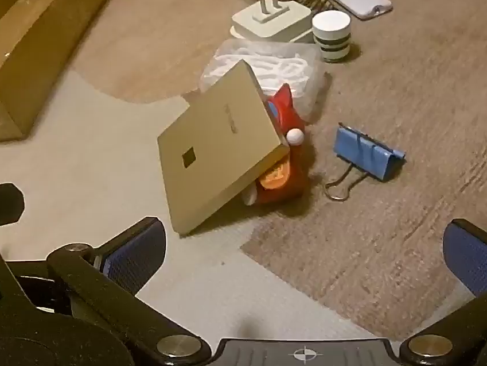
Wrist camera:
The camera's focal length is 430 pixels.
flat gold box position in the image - (219,146)
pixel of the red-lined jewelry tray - red-lined jewelry tray not found
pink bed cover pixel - no pink bed cover visible
